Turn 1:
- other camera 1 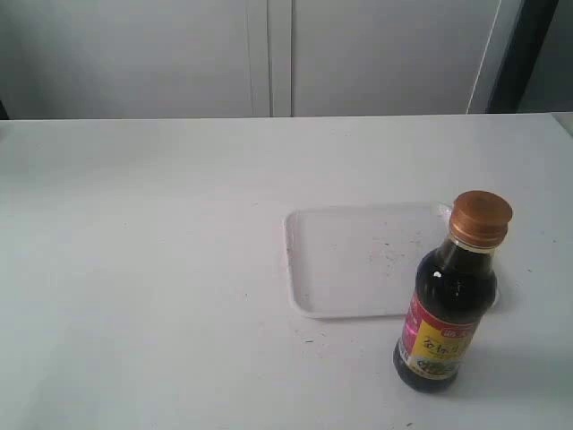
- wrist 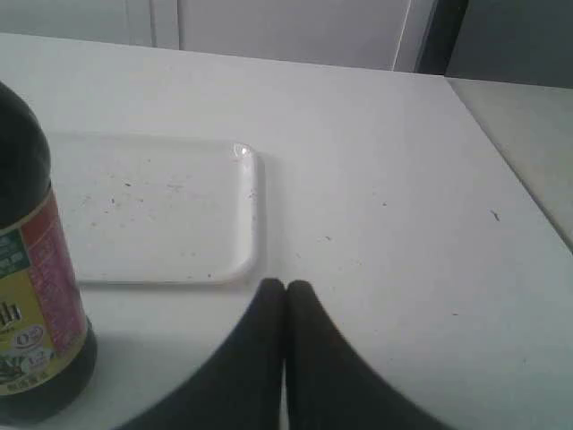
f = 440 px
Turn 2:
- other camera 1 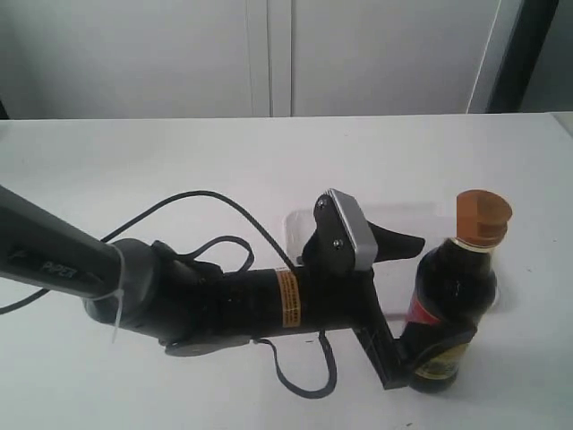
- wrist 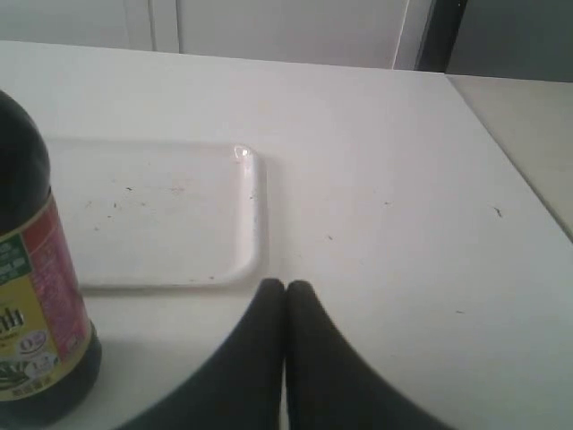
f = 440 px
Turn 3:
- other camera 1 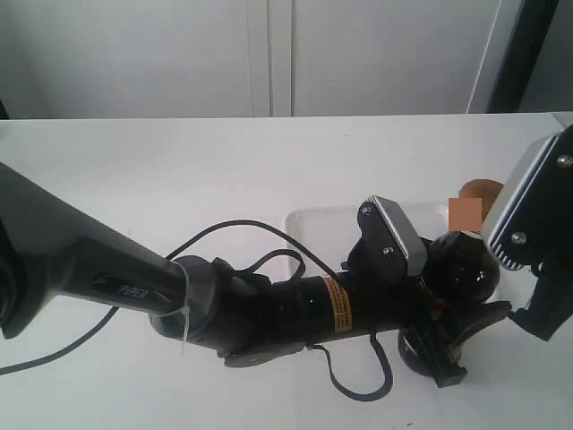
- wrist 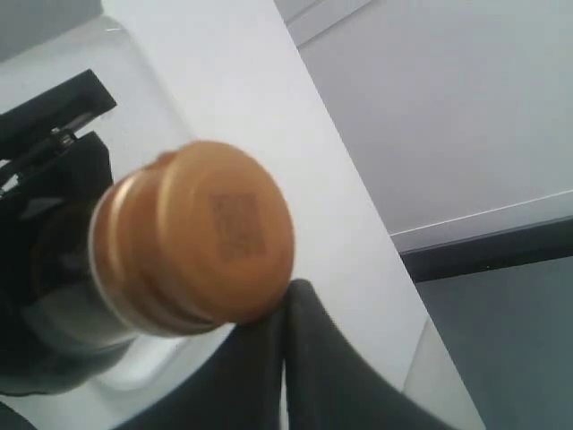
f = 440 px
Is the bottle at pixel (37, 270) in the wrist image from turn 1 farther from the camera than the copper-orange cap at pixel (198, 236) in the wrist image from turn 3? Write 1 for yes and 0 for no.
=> 1
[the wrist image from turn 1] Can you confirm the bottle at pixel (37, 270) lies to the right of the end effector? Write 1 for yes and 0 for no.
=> 0
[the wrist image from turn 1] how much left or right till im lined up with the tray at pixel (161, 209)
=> left 10.3 cm
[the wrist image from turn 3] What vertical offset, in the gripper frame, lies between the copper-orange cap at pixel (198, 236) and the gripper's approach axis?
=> up 3.5 cm
